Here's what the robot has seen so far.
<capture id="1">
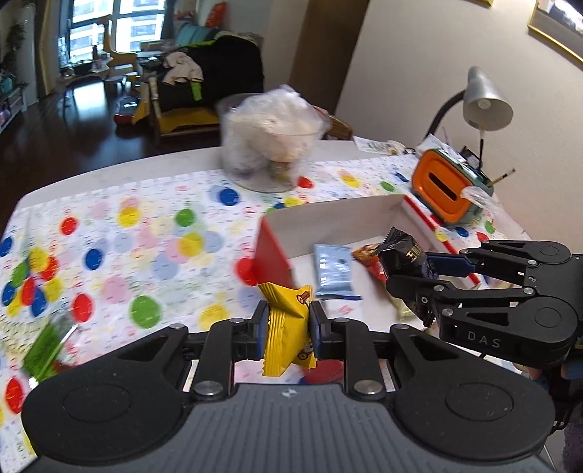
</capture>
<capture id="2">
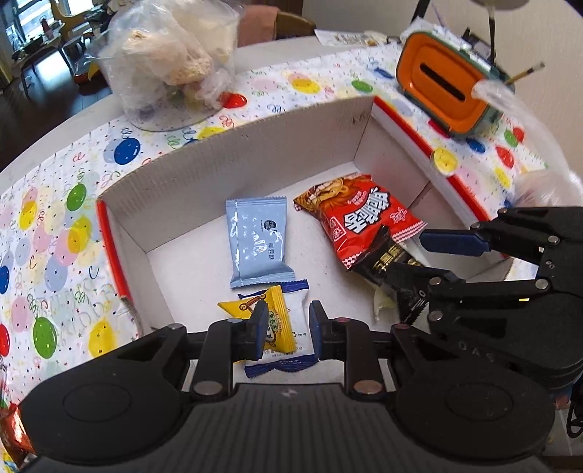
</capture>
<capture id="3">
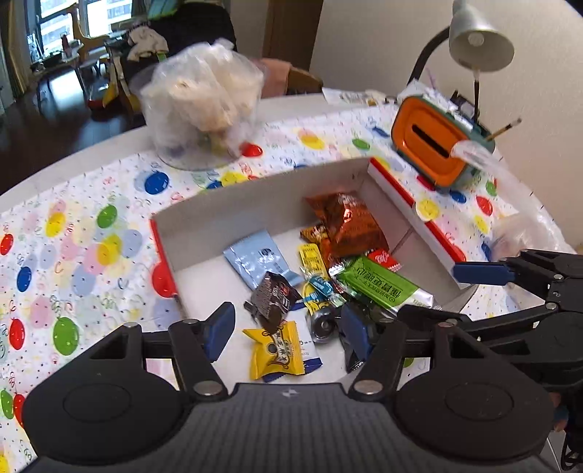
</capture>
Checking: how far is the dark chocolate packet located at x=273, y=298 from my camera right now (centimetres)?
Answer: about 26.8cm
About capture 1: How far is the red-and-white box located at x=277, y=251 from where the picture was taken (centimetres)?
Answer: about 31.9cm
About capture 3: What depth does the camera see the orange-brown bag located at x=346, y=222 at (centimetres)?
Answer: about 30.2cm
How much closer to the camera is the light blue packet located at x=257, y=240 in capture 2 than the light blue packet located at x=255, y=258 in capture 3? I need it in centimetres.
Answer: 6.8cm
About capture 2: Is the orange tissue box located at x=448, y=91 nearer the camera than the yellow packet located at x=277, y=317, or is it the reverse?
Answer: the yellow packet
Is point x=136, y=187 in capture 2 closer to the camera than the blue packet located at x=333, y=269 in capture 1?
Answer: yes
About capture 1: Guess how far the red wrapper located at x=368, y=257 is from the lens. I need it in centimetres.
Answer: about 45.3cm
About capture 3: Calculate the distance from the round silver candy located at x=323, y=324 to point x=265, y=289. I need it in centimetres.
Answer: about 7.6cm
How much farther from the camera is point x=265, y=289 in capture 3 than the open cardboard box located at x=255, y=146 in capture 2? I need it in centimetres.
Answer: 3.6cm
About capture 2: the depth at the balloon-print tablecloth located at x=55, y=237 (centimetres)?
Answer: about 26.4cm
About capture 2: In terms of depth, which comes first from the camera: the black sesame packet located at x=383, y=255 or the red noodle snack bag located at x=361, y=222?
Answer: the black sesame packet
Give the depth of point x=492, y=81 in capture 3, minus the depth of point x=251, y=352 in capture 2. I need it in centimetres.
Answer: 39.5cm
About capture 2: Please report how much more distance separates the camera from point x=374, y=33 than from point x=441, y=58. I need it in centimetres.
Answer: about 24.2cm
